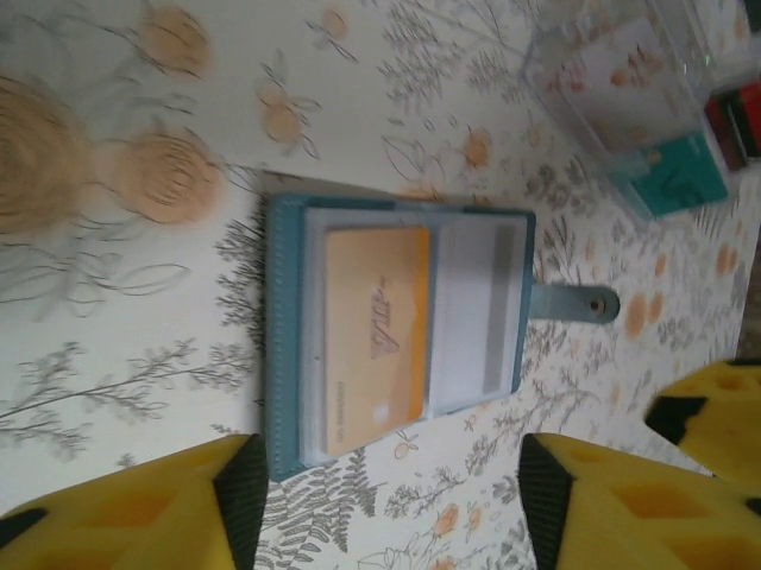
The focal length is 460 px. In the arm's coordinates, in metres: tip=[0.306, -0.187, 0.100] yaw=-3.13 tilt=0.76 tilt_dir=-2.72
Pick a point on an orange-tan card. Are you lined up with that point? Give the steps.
Orange-tan card: pixel (376, 276)
Where the gripper would land if lowered straight down: (226, 355)
Gap right in the picture ≈ 0.055 m
Gap up in the picture ≈ 0.023 m
Picture right, in the arm's axes = (cos(yaw), sin(yaw)) = (cos(-3.13), sin(-3.13)) = (-1.000, -0.012)
Picture up, in the arm's axes = (-sin(yaw), cos(yaw)) = (0.012, -1.000)
Move = gap right × picture right + gap up × picture up = 0.055 × (-1.000, -0.012) + 0.023 × (0.012, -1.000) = (-0.055, -0.024) m
Goal = tip + move = (0.306, -0.187) + (-0.055, -0.024) = (0.251, -0.211) m
Length of the move = √((-0.055)² + (-0.024)²) = 0.060 m
Lined up (within 0.02 m)? 0.060 ≥ 0.02, so no
